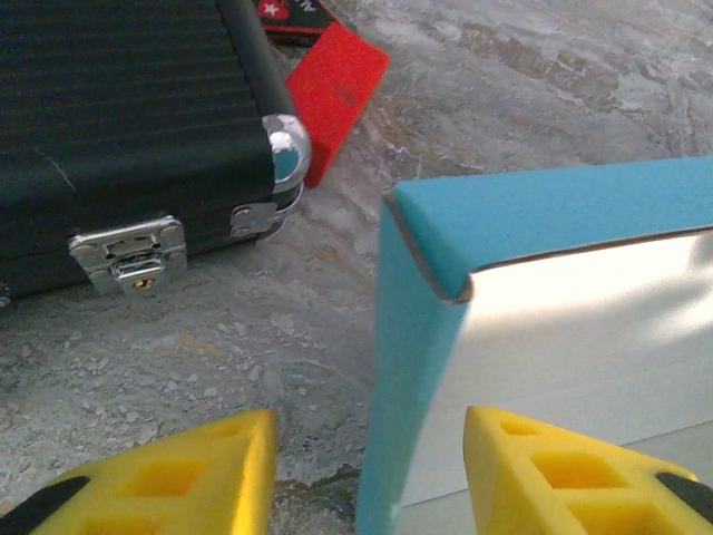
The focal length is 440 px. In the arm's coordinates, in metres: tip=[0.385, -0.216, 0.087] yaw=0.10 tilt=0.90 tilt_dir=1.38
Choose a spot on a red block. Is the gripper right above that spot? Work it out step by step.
Red block: pixel (332, 84)
Spot straight below the gripper: (301, 441)
Error right in the picture ≈ -0.003 m
Error up in the picture ≈ 0.130 m
Picture right, in the arm's axes = (cos(yaw), sin(yaw)) = (cos(0.10), sin(0.10)) = (0.995, 0.100)
Picture up, in the arm's axes = (-sin(yaw), cos(yaw)) = (-0.100, 0.995)
Move = error right × picture right + error up × picture up = -0.003 × (0.995, 0.100) + 0.130 × (-0.100, 0.995) = (-0.016, 0.129) m
New position = tip + move = (0.385, -0.216) + (-0.016, 0.129) = (0.369, -0.087) m
Distance to move = √((-0.016)² + 0.129²) = 0.130 m
Lined up (within 0.02 m)? 0.130 ≥ 0.02, so no
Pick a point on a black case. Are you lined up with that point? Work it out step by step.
Black case: pixel (154, 142)
Spot straight below the gripper: (301, 441)
Error right in the picture ≈ -0.054 m
Error up in the picture ≈ 0.064 m
Picture right, in the arm's axes = (cos(yaw), sin(yaw)) = (cos(0.10), sin(0.10)) = (0.995, 0.100)
Picture up, in the arm's axes = (-sin(yaw), cos(yaw)) = (-0.100, 0.995)
Move = error right × picture right + error up × picture up = -0.054 × (0.995, 0.100) + 0.064 × (-0.100, 0.995) = (-0.060, 0.058) m
New position = tip + move = (0.385, -0.216) + (-0.060, 0.058) = (0.325, -0.158) m
Distance to move = √((-0.060)² + 0.058²) = 0.083 m
Lined up (within 0.02 m)? 0.083 ≥ 0.02, so no
